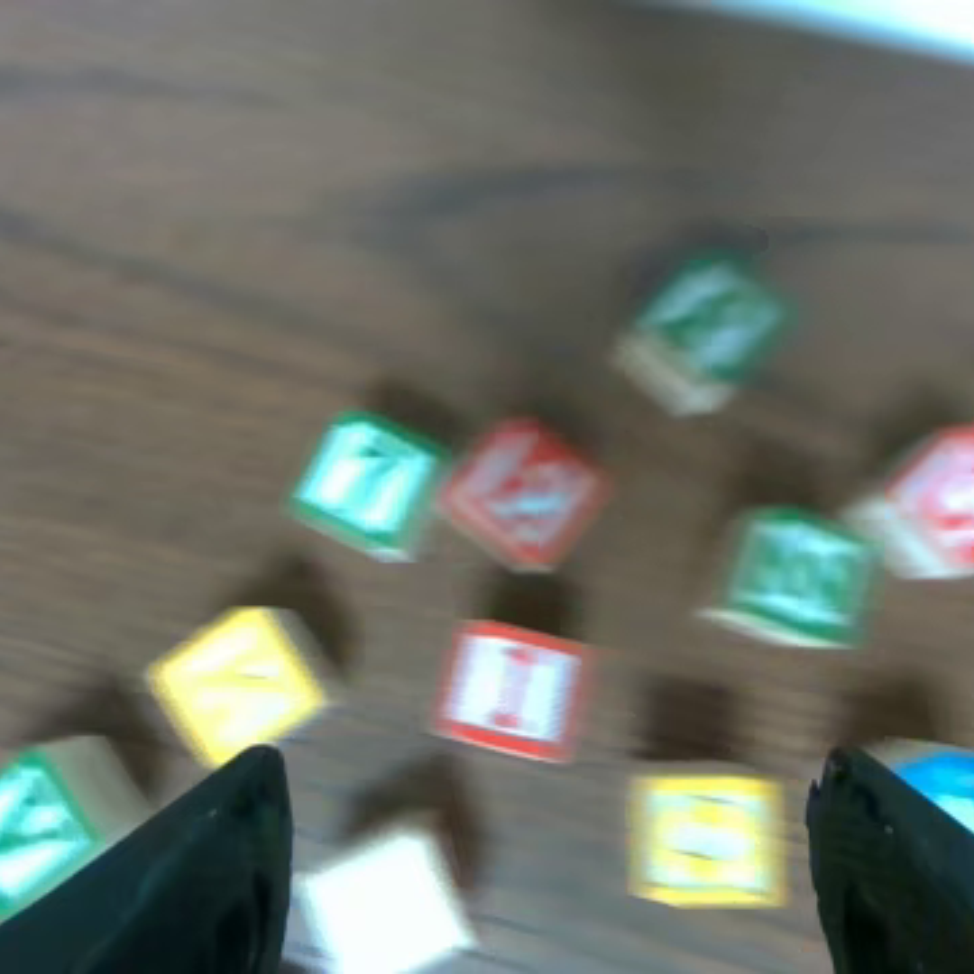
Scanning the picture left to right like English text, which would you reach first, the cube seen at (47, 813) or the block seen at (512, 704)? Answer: the cube
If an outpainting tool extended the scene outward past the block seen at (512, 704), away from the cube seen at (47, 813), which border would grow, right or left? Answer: right
